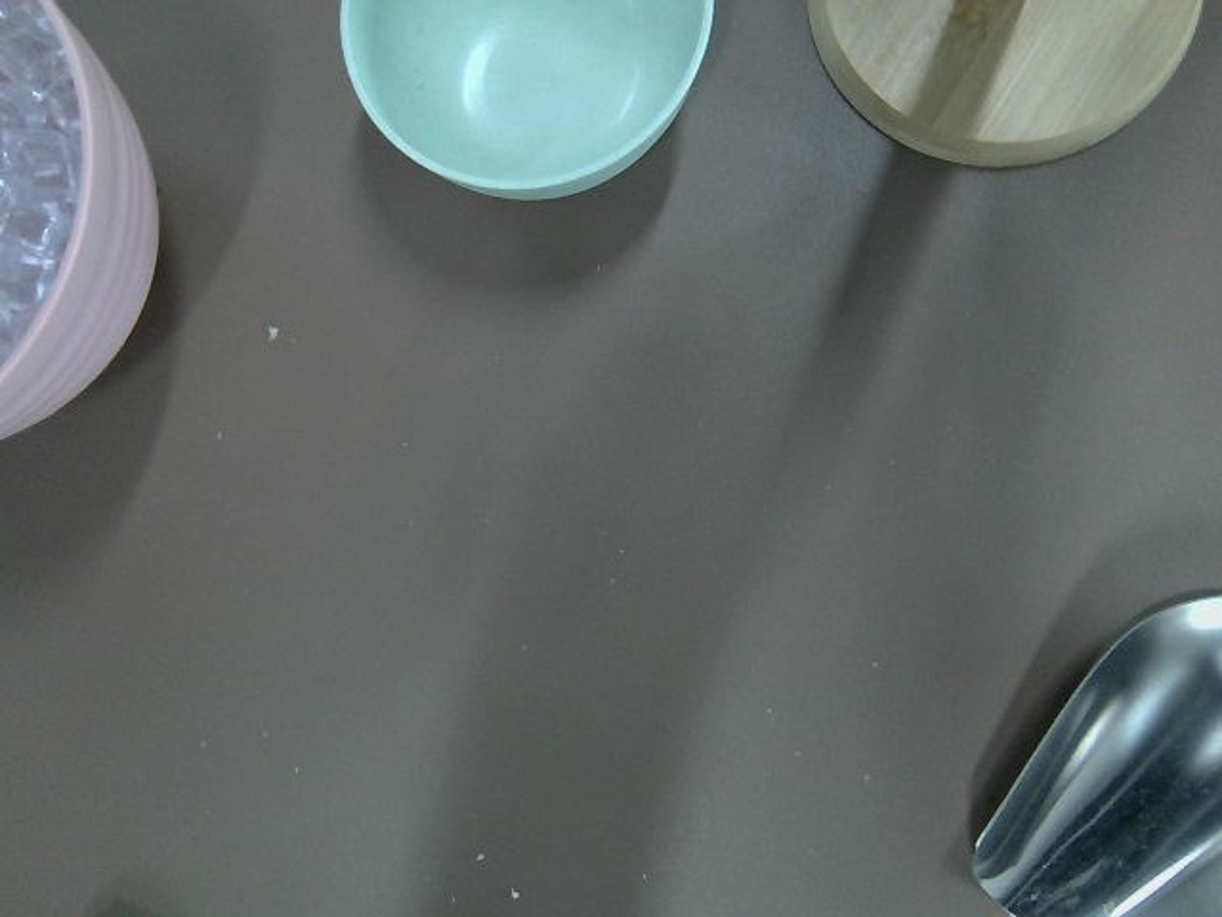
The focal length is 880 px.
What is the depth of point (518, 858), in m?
0.347
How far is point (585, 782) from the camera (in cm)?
34.7
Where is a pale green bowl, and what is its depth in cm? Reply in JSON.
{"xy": [524, 75], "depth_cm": 36.5}
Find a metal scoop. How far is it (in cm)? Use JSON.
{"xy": [1127, 784], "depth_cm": 30.6}
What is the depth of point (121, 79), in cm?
39.2
